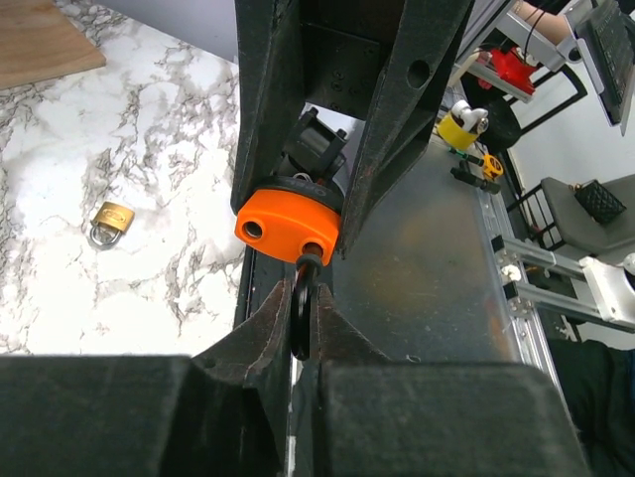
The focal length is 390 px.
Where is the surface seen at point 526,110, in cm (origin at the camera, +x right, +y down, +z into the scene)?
(135.6, -87.0, 253.2)

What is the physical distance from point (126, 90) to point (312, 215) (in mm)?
560

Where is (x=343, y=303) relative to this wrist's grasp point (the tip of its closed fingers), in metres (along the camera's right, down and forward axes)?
(0.041, 0.070, 0.426)

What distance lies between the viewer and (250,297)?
1.686ft

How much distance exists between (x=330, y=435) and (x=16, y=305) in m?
0.477

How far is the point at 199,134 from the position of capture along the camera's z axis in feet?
2.005

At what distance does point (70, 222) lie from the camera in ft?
1.493

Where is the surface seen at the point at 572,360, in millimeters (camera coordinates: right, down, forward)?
(567, 262, 862)

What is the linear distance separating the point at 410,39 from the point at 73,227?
0.456 m

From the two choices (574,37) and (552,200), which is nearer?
(574,37)

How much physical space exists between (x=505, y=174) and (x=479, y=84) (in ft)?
5.316

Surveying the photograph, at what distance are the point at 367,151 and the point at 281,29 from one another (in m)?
0.061

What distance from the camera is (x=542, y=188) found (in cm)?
203.3

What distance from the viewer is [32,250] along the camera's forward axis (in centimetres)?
42.1

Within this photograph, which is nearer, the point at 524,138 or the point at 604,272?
the point at 604,272

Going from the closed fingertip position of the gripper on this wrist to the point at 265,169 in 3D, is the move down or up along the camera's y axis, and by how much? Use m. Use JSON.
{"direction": "up", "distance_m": 0.054}

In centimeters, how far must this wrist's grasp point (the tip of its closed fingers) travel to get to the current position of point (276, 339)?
5.8

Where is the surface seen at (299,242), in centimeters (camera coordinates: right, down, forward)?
(-0.9, 0.0, 16.1)

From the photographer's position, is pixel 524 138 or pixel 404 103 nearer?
pixel 404 103

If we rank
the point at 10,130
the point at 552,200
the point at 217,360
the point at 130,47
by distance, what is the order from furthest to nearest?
the point at 552,200 > the point at 130,47 > the point at 10,130 > the point at 217,360

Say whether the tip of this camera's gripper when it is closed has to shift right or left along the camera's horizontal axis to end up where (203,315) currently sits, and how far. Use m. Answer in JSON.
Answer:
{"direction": "left", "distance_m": 0.136}

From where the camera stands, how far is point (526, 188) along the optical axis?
8.851 ft

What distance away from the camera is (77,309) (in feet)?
1.358

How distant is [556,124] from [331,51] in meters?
2.947

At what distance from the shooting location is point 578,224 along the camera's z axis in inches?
76.28

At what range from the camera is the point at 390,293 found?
0.626 meters

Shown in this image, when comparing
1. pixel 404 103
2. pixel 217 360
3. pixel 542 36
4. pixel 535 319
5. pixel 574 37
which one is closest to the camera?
pixel 217 360
